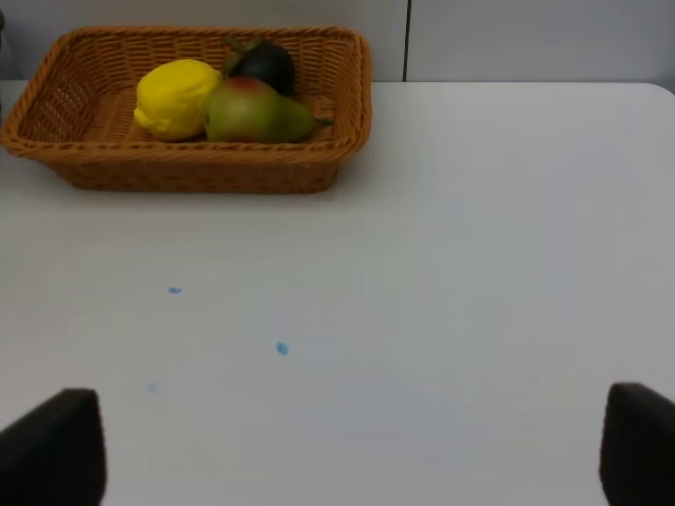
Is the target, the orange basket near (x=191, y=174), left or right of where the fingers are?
left
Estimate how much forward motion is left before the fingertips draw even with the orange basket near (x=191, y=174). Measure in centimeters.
41.2
